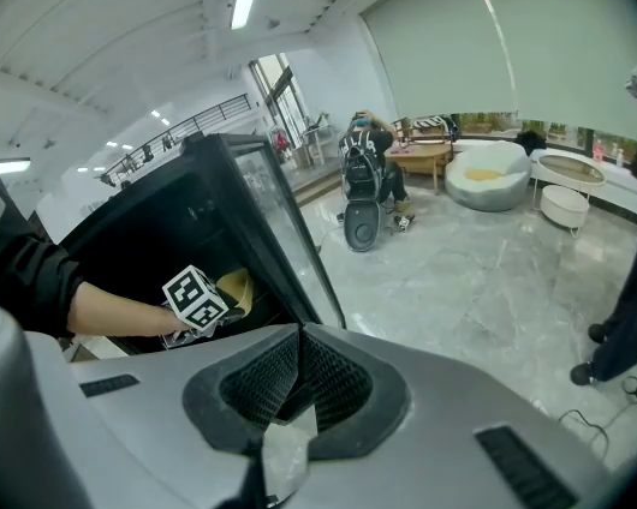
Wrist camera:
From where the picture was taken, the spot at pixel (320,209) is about 251.2 centimeters away.
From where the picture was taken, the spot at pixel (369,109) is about 248.5 centimeters away.
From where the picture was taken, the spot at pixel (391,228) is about 163.6 centimeters away.
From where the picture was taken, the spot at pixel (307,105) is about 346.4 centimeters away.
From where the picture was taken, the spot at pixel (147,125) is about 335.5 centimeters away.
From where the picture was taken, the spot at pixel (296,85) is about 366.5 centimeters away.
